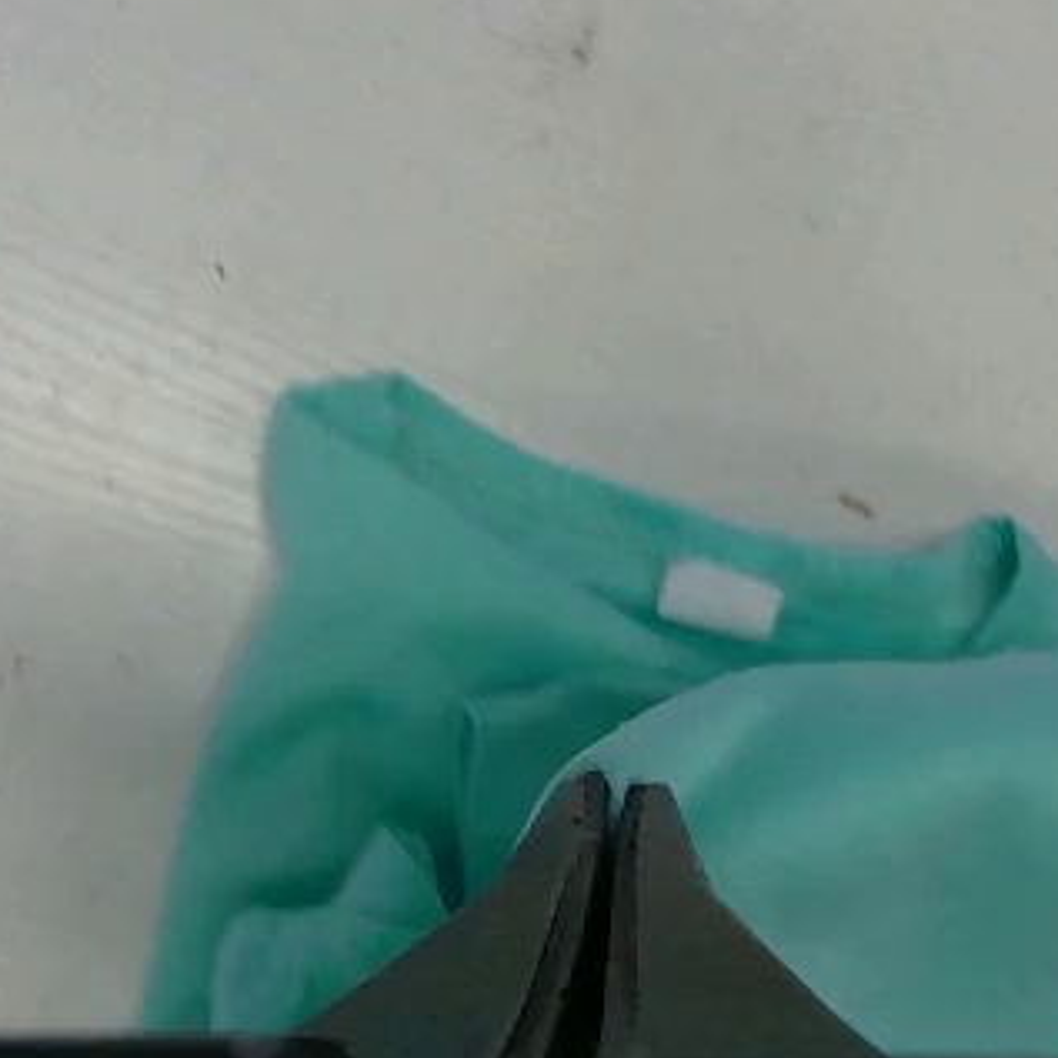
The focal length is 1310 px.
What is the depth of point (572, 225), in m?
0.298
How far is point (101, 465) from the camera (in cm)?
26.6
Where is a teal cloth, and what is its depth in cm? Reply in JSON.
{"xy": [1029, 832], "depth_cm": 23.6}
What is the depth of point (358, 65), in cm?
28.0
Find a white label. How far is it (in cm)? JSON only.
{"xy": [719, 599], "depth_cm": 30.5}
